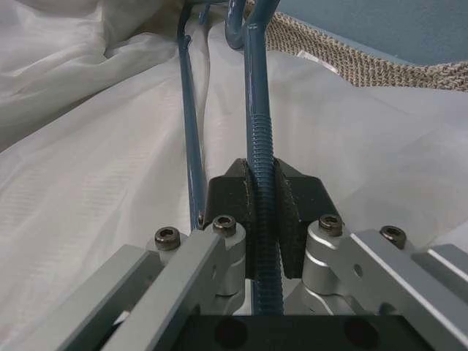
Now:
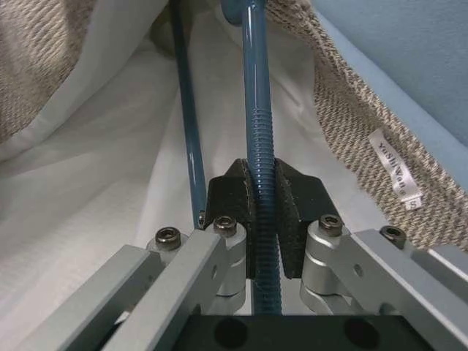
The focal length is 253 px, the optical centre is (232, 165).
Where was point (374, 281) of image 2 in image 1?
on the gripper
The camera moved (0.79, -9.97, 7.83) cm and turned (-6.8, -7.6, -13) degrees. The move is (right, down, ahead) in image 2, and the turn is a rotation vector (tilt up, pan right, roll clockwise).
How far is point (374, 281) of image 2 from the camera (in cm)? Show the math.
In image 1: it moves with the camera, so can't triangulate
Estimated depth ≈ 8.2 cm
